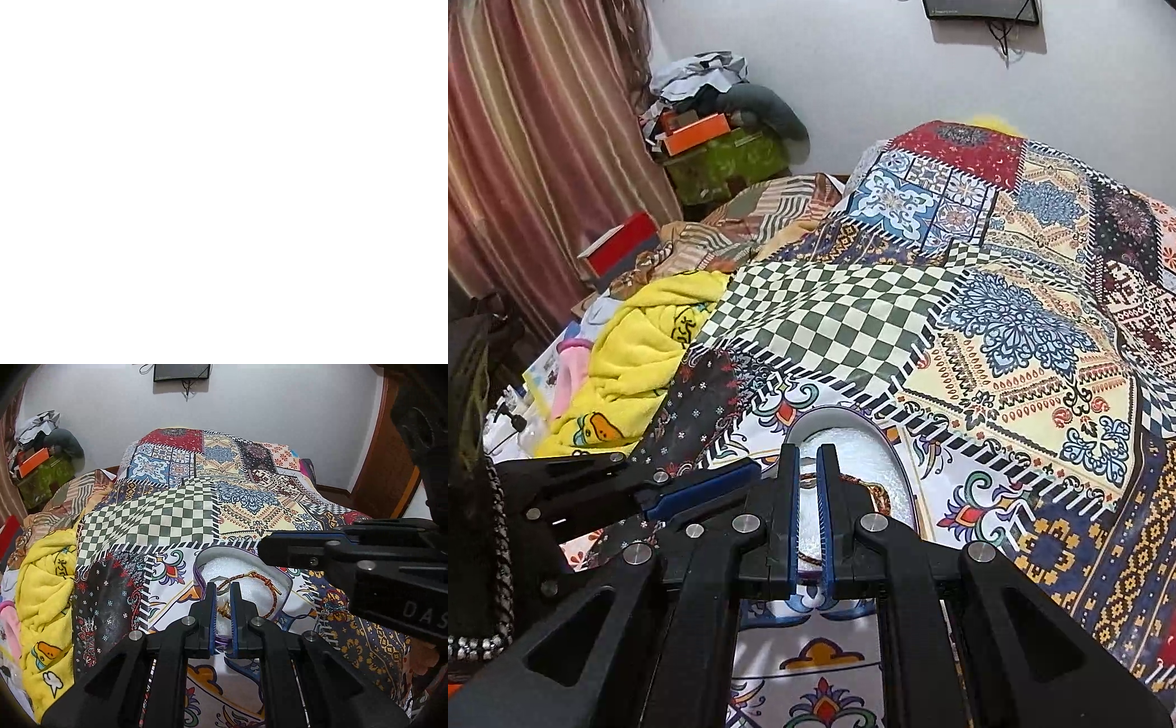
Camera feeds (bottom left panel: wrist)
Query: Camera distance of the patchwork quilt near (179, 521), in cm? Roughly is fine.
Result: around 23 cm
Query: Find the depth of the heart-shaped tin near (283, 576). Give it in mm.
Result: around 168 mm
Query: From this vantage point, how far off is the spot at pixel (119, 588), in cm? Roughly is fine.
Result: around 17 cm
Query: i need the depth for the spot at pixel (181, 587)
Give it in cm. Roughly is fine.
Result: around 18 cm
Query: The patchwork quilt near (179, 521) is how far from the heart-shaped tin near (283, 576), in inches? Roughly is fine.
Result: around 6 in
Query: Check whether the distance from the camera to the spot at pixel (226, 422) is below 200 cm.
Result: yes
